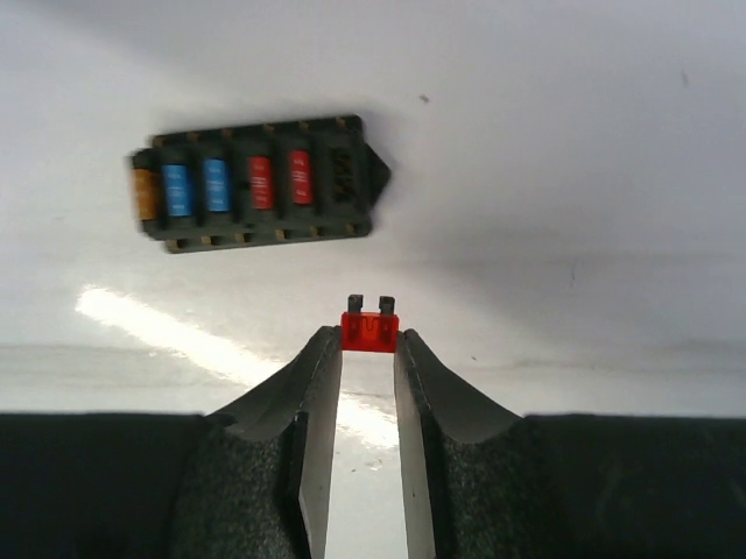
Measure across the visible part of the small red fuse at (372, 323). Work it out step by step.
Actual size ≈ 1.8 cm
Opposite edges: (341, 321), (397, 325)
Apparent size = √((397 - 341)² + (325 - 321)²) = 56 px
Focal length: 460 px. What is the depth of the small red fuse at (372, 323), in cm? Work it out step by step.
Depth = focal length × actual size / apparent size = 460 × 1.8 / 56 = 14.8 cm
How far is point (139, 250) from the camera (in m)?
0.21
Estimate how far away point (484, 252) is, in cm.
20.8
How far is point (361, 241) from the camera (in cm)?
20.9
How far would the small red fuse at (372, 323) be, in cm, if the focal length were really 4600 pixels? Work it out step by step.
Depth = focal length × actual size / apparent size = 4600 × 1.8 / 56 = 147.9 cm
